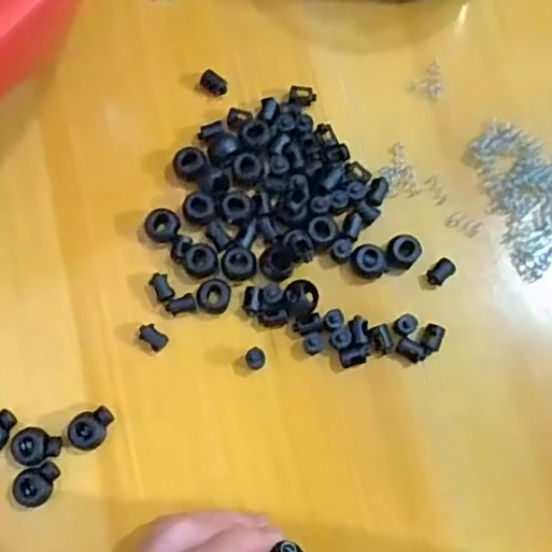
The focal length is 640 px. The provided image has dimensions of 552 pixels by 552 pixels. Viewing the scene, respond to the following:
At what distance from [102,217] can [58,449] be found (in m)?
0.119

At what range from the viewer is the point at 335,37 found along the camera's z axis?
1.203ft

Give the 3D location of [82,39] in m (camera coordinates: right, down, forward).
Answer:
(-0.108, -0.132, 0.361)

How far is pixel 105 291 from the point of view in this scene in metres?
0.330

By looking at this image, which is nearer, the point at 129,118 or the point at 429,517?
the point at 429,517

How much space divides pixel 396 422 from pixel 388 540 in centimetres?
5.6

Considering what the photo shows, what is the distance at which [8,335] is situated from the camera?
0.322m

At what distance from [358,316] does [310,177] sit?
0.250 ft

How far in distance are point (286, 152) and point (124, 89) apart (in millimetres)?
98

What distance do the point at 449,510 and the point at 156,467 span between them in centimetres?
14.3

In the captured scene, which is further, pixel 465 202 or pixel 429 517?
pixel 465 202

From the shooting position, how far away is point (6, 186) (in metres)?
0.339

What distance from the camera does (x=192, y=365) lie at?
321 mm

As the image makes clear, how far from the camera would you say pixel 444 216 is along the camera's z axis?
1.117 feet

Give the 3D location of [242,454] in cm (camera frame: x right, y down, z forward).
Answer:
(-1.6, 8.7, 31.1)

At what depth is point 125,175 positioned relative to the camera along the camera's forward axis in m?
0.343

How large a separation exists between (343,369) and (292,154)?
0.115 m

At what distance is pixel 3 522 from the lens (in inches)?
11.91

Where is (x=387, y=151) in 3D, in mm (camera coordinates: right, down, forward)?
(60, -67, 347)

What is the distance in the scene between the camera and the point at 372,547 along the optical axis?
0.301 meters
